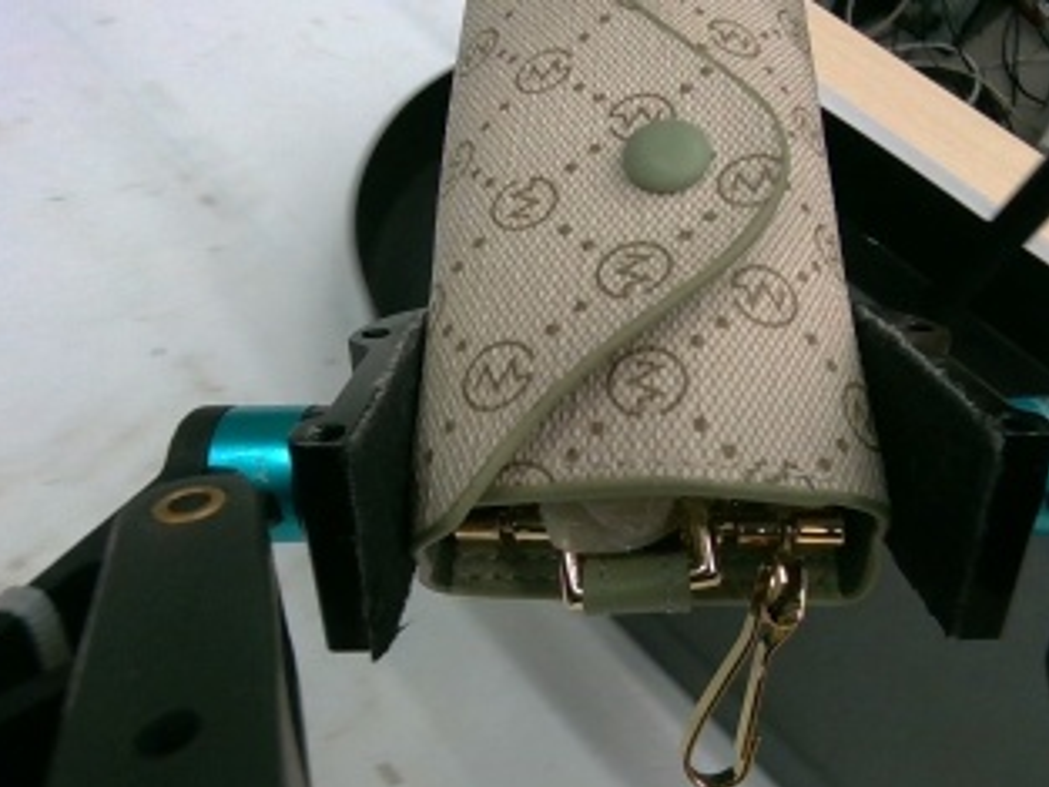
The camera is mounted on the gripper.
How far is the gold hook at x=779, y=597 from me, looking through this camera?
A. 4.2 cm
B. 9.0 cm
B.

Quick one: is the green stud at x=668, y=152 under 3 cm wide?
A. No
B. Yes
B.

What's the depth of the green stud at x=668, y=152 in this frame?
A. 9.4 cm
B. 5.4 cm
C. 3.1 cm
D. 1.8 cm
A.

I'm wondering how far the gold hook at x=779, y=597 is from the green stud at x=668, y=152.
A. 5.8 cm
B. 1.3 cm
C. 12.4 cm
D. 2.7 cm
A.

